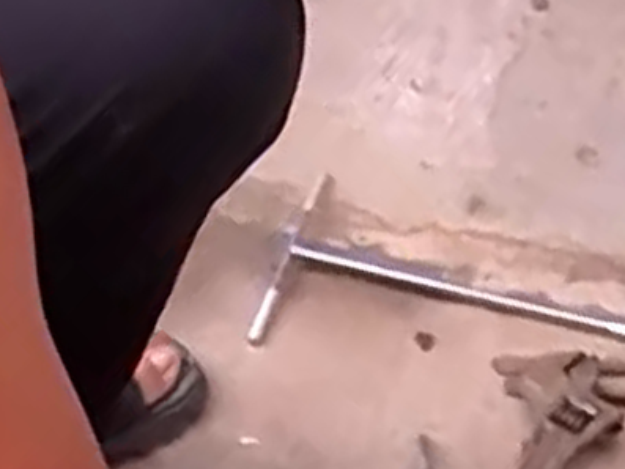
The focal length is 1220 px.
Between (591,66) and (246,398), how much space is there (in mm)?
434

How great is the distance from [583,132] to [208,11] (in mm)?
589

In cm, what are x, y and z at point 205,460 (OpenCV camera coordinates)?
(-7.2, 15.2, 82.9)

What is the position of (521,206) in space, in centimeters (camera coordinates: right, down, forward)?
(17.2, -2.3, 101.9)

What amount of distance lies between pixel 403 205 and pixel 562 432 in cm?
26.7

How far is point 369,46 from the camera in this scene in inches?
43.50

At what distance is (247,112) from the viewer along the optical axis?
0.523m

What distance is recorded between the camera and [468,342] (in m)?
0.918

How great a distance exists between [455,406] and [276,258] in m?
0.202

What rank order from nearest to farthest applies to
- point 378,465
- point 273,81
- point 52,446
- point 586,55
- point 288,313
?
point 52,446 → point 273,81 → point 378,465 → point 288,313 → point 586,55

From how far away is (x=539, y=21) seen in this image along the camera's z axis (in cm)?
108.7

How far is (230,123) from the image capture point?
0.530 meters

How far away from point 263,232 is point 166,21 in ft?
1.636

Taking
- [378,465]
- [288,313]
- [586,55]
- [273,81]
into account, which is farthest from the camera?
[586,55]

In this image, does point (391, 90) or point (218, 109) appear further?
point (391, 90)

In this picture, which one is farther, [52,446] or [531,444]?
[531,444]

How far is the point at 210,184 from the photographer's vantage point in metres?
0.550

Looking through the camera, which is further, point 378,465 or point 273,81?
point 378,465

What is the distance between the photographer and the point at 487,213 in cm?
100.9

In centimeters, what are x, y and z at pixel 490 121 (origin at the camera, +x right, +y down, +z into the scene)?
(15.3, -9.7, 106.5)

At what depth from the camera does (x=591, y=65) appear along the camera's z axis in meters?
1.063

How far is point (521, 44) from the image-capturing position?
1.087 metres
